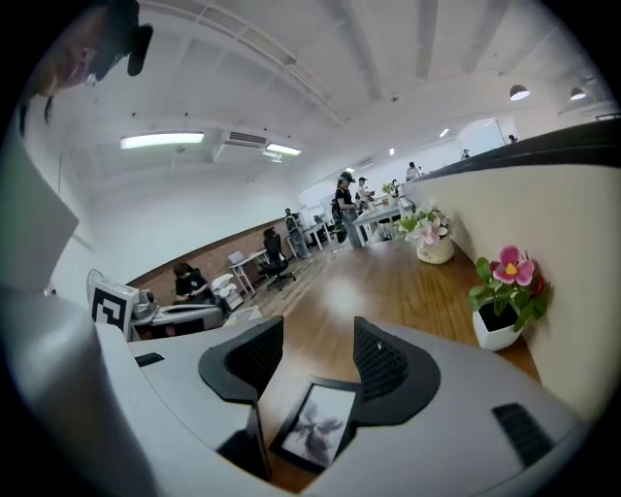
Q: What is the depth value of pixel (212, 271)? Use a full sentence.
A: The distance from the camera to pixel (212, 271) is 2.63 m.
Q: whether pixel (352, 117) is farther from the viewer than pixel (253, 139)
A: yes
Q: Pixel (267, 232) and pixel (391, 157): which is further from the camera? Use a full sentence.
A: In this photo, of pixel (267, 232) and pixel (391, 157), the more distant one is pixel (391, 157).
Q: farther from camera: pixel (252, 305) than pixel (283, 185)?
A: no
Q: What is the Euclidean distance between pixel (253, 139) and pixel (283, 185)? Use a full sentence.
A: As the crow flies, pixel (253, 139) to pixel (283, 185) is 2.62 m.
